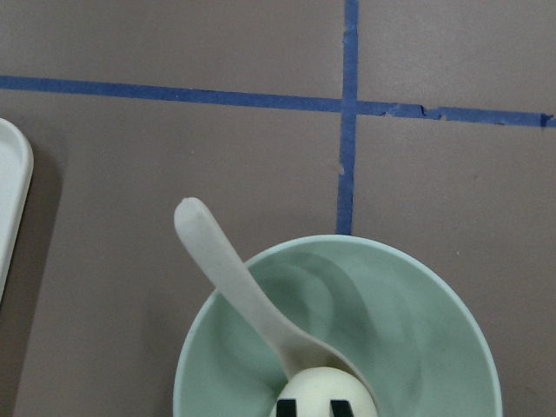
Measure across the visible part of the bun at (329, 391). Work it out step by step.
True span ≈ 3.7 cm
Edges: (281, 391), (367, 391)
Span in pixels = 367 − 281 = 86 px
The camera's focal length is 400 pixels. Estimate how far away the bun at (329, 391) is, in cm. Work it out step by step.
Distance from the camera = focal length × true span / span in pixels = 400 × 3.7 / 86 = 17.2 cm
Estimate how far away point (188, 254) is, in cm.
23.7
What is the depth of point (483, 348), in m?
0.172
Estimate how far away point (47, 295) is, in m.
0.232
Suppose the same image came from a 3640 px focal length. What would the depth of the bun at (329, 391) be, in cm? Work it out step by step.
Distance from the camera = focal length × true span / span in pixels = 3640 × 3.7 / 86 = 156.6 cm
